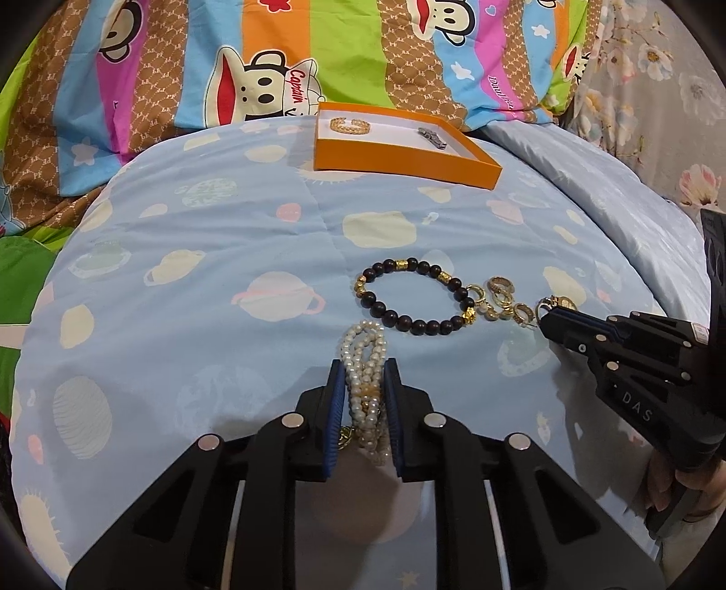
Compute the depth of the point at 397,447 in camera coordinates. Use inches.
About 2.7 in.
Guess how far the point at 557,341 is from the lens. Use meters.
About 0.147 m.
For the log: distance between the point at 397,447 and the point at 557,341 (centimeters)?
About 14.0 cm.
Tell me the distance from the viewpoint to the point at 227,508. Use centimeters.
About 5.0 cm.
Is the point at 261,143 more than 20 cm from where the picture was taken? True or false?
True.
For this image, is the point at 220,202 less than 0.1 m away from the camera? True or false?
False.
